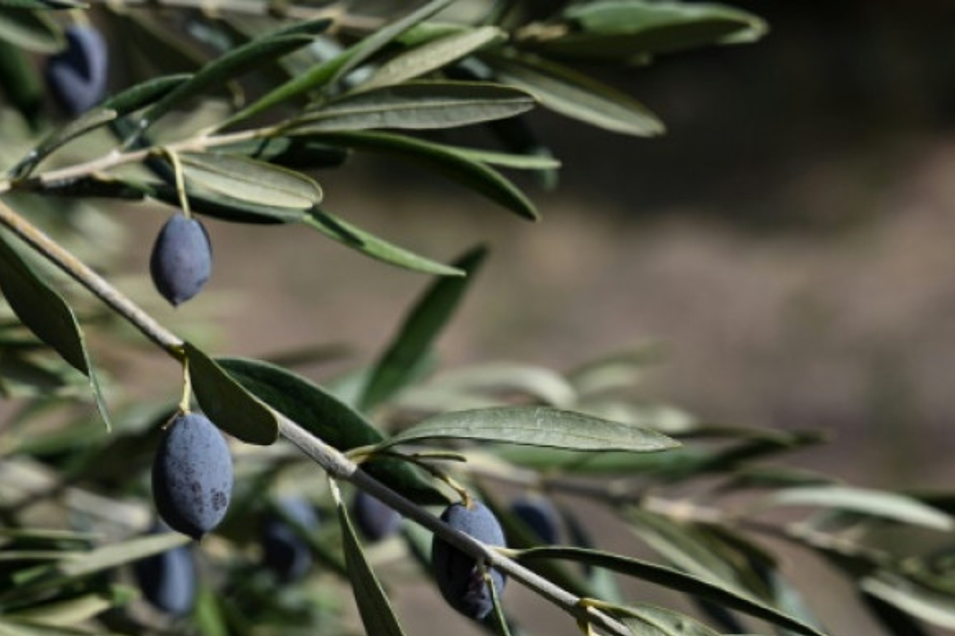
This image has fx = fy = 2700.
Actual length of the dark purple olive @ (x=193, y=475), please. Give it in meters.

0.021

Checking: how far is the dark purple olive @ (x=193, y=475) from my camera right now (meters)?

0.454

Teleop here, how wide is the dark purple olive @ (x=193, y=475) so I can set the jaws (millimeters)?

14

